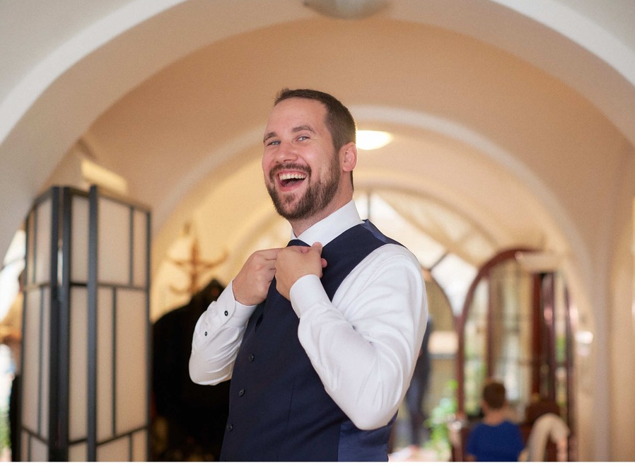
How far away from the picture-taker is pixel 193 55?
4.29m

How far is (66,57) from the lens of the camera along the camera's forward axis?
2.81 m

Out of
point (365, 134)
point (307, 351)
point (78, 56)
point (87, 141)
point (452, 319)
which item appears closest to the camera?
point (307, 351)

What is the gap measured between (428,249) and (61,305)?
739 cm

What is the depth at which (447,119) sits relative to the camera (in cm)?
499

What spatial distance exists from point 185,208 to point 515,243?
5.14 metres

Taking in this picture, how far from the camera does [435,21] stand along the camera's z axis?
312 centimetres

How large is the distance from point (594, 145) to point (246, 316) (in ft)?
12.1

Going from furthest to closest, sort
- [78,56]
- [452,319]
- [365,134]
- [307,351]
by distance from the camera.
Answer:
[452,319]
[365,134]
[78,56]
[307,351]

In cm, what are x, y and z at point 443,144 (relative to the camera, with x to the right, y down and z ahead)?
(87, -64, 530)

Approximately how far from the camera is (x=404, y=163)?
28.6 ft

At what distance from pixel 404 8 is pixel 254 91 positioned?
6.09 ft

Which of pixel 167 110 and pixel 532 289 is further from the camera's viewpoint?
pixel 532 289

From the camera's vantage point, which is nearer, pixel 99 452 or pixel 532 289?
pixel 99 452

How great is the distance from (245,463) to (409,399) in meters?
8.50

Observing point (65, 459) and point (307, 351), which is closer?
point (307, 351)

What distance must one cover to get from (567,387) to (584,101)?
3.26m

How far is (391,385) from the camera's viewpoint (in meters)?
1.31

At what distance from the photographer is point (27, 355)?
3.44m

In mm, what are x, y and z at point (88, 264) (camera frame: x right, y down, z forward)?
(-969, 117, 3208)

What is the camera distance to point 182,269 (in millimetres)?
7275

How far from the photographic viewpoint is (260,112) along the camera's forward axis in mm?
5047

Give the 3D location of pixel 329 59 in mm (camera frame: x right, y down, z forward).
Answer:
(68, -1044, 4488)
